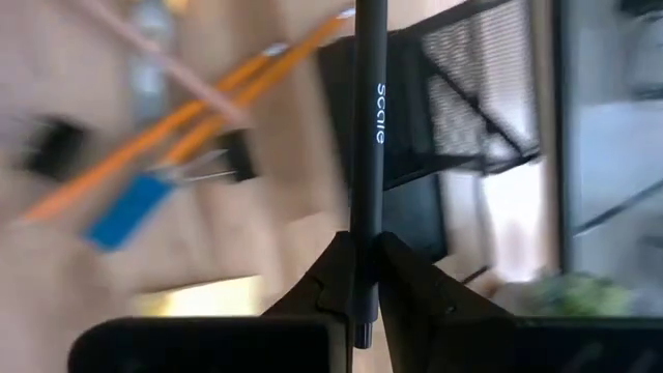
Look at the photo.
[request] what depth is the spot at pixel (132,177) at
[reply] 19.5 centimetres
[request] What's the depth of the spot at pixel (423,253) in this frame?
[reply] 32.1 centimetres
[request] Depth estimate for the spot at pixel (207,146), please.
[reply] 21.3 centimetres
